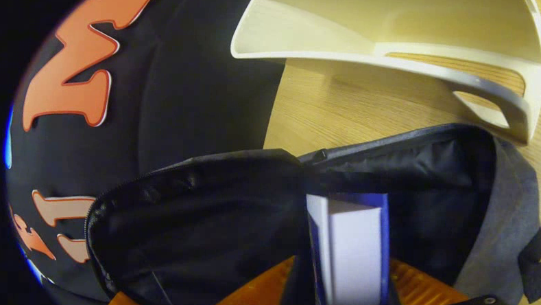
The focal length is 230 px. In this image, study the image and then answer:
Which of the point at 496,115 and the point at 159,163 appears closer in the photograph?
the point at 496,115

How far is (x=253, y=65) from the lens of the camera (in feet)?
1.584

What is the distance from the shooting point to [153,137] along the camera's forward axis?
1.374 ft

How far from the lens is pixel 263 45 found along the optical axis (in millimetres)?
186

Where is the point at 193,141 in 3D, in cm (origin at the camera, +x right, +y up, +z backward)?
(-17.4, 2.9, -47.2)

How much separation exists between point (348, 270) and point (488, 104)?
18.6cm

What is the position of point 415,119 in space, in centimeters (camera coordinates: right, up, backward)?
(14.6, 4.3, -19.0)

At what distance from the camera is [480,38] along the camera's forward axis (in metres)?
0.105

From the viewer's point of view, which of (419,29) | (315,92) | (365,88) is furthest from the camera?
(315,92)

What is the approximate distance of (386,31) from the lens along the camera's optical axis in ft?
0.667

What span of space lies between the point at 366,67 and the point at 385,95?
0.161m

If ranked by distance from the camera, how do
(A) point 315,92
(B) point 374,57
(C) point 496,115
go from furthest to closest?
(A) point 315,92 → (C) point 496,115 → (B) point 374,57

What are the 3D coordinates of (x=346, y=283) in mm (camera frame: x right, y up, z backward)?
(31, -67, -79)

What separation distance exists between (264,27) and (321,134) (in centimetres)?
21.6

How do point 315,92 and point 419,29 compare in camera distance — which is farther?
point 315,92

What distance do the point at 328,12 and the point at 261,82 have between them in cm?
33.6

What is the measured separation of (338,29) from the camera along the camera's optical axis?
208 mm

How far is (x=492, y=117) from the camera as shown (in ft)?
0.359

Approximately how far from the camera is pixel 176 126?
440mm

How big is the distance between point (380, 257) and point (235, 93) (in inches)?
18.79

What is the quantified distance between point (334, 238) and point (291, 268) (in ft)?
0.184

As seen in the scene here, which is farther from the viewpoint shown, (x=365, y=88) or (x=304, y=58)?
(x=365, y=88)

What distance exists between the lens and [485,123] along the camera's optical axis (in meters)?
0.117
